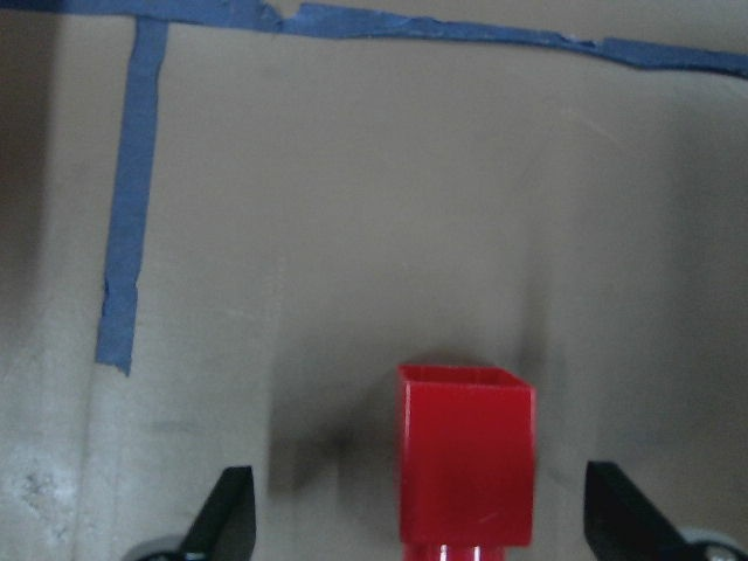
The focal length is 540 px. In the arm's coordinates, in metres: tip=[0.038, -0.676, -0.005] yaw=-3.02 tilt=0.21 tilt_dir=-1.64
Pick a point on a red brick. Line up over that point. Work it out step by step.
Red brick: pixel (469, 466)
Spot straight below the gripper: (416, 476)
Gap right in the picture: about 0.009 m
Gap up in the picture: about 0.010 m
Picture right, in the arm's axes = (cos(yaw), sin(yaw)) = (cos(-3.02), sin(-3.02)) = (-0.993, -0.121)
Picture up, in the arm's axes = (-sin(yaw), cos(yaw)) = (0.121, -0.993)
Move = gap right * picture right + gap up * picture up = 0.009 * (-0.993, -0.121) + 0.010 * (0.121, -0.993) = (-0.008, -0.011) m
Target = tip + move = (0.038, -0.676) + (-0.008, -0.011) = (0.030, -0.687) m
Distance to move = sqrt((-0.008)^2 + (-0.011)^2) = 0.014 m
Lined up before the move (within 0.02 m)? 0.014 < 0.02, so yes
